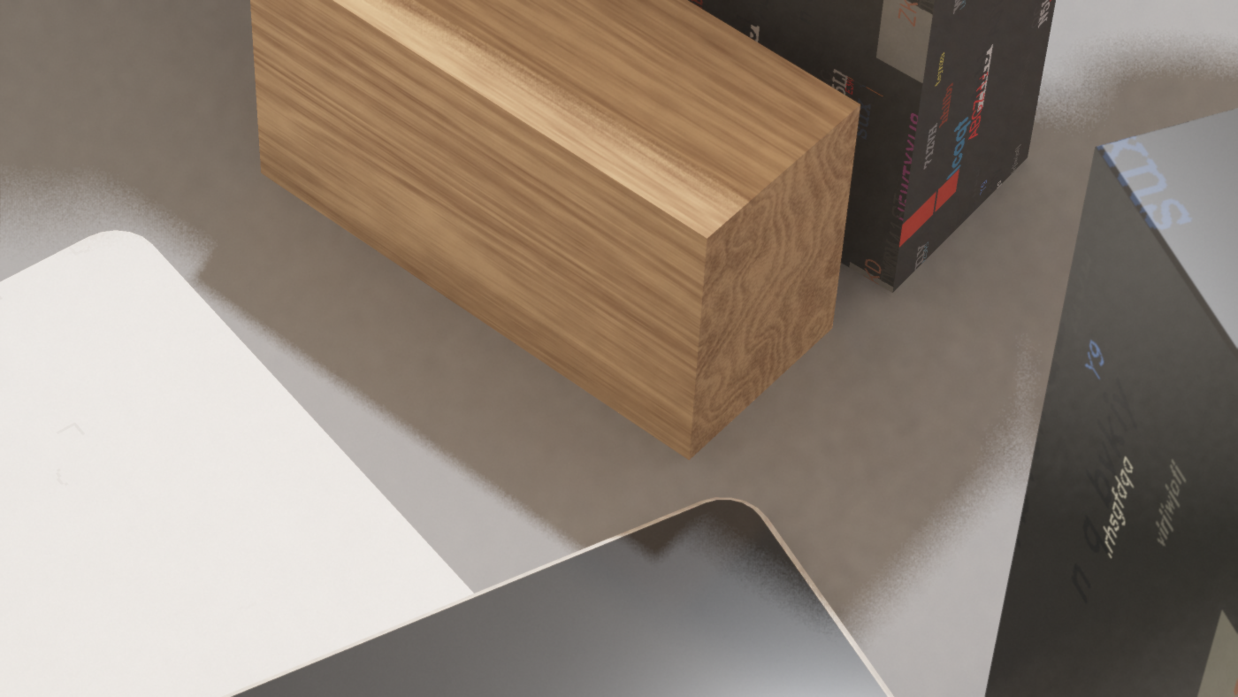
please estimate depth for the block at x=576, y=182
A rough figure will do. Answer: approximately 75 cm
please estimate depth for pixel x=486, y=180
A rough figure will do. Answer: approximately 77 cm
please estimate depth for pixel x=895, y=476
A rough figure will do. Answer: approximately 78 cm
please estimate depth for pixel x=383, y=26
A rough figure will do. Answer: approximately 77 cm
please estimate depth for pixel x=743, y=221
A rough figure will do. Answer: approximately 74 cm
